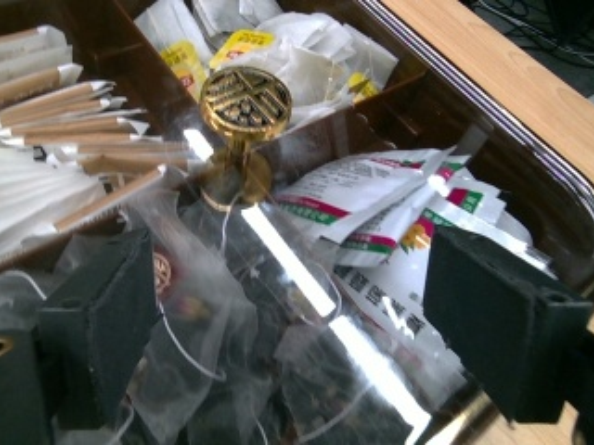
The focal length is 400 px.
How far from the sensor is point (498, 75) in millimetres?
330

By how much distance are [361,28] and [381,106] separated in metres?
0.059

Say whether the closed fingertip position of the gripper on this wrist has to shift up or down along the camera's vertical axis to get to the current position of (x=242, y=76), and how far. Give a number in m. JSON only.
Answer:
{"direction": "up", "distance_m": 0.059}

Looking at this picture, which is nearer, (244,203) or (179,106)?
(244,203)

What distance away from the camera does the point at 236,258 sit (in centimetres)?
14.2

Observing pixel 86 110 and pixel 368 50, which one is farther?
pixel 368 50

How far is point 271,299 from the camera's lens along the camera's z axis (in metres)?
0.138

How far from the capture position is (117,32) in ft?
0.703

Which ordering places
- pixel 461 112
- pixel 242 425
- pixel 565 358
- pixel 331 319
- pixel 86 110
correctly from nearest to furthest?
pixel 565 358 → pixel 242 425 → pixel 331 319 → pixel 86 110 → pixel 461 112

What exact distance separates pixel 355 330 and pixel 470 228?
0.078m

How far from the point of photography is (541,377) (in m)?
0.071

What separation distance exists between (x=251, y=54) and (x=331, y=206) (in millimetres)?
84

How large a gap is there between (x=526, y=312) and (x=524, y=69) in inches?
13.22

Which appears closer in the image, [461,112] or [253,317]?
[253,317]

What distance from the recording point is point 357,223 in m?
0.163

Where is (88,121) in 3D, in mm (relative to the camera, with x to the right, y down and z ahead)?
(-91, -44, 168)

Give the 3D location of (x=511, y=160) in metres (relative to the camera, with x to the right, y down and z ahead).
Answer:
(0.105, -0.031, 0.210)

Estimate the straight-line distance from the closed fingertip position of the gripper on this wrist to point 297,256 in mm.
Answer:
35

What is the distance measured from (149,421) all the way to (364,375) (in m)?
0.068

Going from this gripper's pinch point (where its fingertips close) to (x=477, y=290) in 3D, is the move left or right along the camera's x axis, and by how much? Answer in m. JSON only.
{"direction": "right", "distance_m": 0.037}

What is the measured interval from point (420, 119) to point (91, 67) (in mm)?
192

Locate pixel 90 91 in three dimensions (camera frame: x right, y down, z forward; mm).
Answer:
(-100, -64, 186)

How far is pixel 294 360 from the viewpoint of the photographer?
0.426 ft

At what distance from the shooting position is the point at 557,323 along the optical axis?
6.8 centimetres

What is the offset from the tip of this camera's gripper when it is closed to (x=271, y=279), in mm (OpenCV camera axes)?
(-7, 13, 29)

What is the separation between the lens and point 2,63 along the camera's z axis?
0.552ft

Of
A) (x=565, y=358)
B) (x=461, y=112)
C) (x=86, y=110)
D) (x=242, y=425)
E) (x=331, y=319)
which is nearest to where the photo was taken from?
(x=565, y=358)
